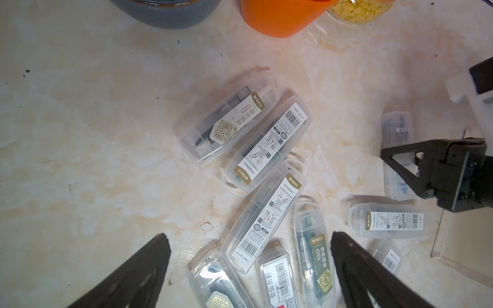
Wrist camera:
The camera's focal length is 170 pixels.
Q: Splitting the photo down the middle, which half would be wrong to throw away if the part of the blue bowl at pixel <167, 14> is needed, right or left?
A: Left.
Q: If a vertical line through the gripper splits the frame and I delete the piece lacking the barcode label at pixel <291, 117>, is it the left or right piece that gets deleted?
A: Left.
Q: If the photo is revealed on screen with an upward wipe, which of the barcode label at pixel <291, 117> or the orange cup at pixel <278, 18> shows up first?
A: The barcode label.
